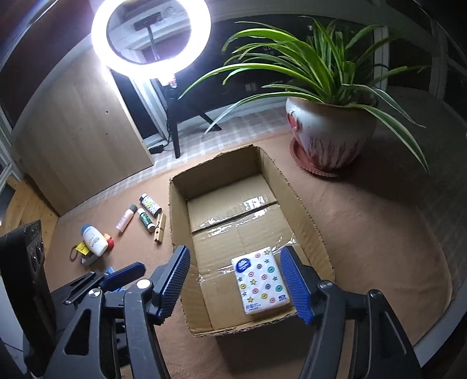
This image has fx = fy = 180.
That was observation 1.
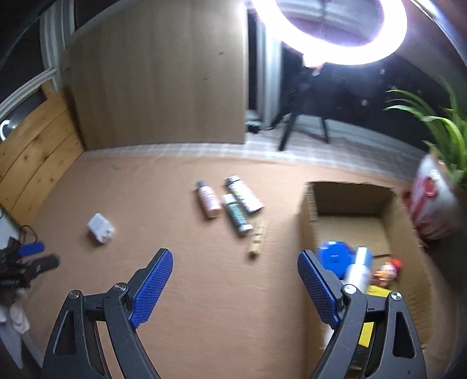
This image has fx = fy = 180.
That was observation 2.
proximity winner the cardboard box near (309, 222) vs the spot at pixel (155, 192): the cardboard box near (309, 222)
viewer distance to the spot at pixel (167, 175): 33.0 centimeters
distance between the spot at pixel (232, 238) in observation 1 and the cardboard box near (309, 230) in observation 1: 11.9 centimeters
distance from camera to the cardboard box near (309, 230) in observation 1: 20.0 centimeters
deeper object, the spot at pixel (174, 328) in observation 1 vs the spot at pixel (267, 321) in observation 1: the spot at pixel (174, 328) in observation 1
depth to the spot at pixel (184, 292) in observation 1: 18.7 centimeters
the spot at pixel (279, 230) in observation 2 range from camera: 24.4 centimeters
